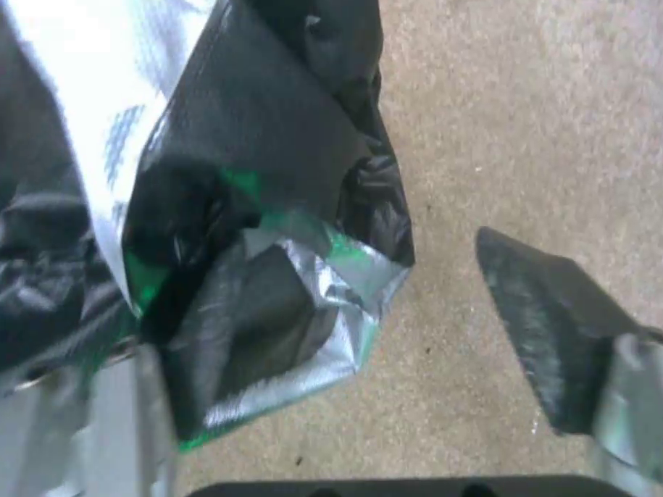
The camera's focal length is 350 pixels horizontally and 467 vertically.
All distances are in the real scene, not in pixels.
Distance (pixel (372, 387), pixel (642, 164))	29 cm
Euclidean distance pixel (455, 179) to pixel (507, 361)	14 cm
pixel (507, 361) compared to pixel (455, 179), nearer	Pixel (507, 361)
estimated depth of pixel (563, 59)	36 cm
point-to-point distance pixel (553, 201)–pixel (563, 59)	12 cm
pixel (372, 387) camera depth	34 cm
pixel (450, 188) observed depth	37 cm
distance camera to pixel (553, 201)	33 cm
